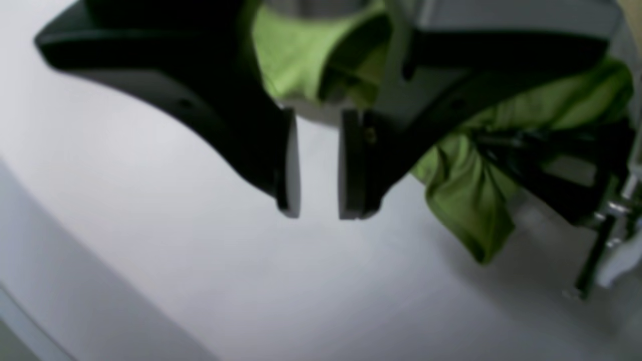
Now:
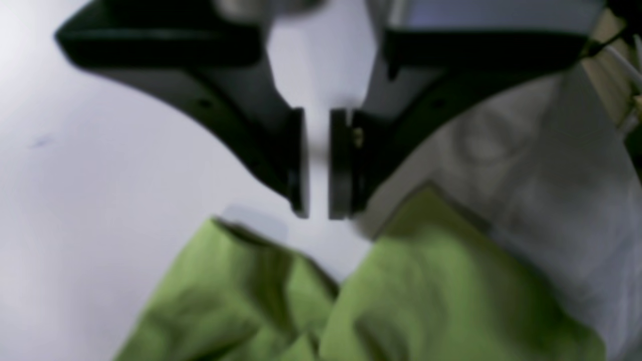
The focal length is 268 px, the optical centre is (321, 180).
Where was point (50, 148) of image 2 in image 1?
out of view
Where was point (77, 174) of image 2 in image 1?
out of view
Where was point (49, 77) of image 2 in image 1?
out of view
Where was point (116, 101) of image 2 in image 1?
out of view
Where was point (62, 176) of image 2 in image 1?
out of view
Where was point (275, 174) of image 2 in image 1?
on the gripper
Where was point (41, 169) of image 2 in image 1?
out of view
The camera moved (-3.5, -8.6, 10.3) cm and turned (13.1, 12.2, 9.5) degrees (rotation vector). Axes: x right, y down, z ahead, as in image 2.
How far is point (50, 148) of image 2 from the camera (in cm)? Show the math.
Same point in image 1: out of view, so can't triangulate
Estimated depth ≈ 12.5 cm
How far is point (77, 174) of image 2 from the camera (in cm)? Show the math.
Same point in image 1: out of view, so can't triangulate
Estimated depth ≈ 12.9 cm
